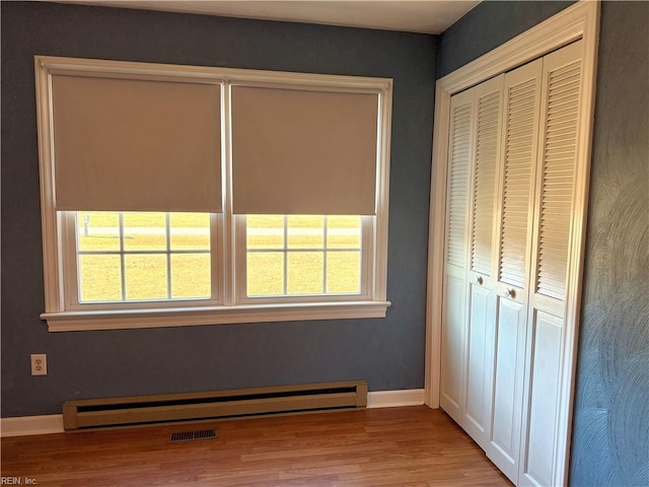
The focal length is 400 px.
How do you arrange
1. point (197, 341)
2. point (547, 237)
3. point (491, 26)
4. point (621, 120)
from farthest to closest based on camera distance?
point (197, 341)
point (491, 26)
point (547, 237)
point (621, 120)

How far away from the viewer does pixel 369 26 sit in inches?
97.9

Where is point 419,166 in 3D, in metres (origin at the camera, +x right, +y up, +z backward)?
(0.62, 0.50, -2.65)

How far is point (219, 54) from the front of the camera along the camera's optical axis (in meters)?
2.35

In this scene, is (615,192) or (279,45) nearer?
(615,192)

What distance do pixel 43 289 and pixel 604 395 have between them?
277cm

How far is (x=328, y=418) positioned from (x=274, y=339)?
24.1 inches

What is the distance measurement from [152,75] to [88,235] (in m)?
1.00

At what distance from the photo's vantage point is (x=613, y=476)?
1451 mm

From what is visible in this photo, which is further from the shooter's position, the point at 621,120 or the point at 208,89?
the point at 208,89

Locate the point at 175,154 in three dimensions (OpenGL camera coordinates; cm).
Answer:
(-86, 51, -234)

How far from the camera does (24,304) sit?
2295mm

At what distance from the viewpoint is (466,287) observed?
93.6 inches

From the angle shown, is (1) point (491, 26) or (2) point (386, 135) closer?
(1) point (491, 26)

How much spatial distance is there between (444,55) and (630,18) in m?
1.28

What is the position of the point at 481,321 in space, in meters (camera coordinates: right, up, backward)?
(0.87, -0.43, -2.25)

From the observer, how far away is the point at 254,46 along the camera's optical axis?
7.82ft

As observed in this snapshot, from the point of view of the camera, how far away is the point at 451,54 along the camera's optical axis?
8.07ft

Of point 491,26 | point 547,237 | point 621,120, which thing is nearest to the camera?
point 621,120

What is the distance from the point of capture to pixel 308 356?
263 centimetres

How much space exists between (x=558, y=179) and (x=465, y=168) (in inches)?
28.4

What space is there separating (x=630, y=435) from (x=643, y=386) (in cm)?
19

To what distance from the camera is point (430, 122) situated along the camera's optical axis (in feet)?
8.63
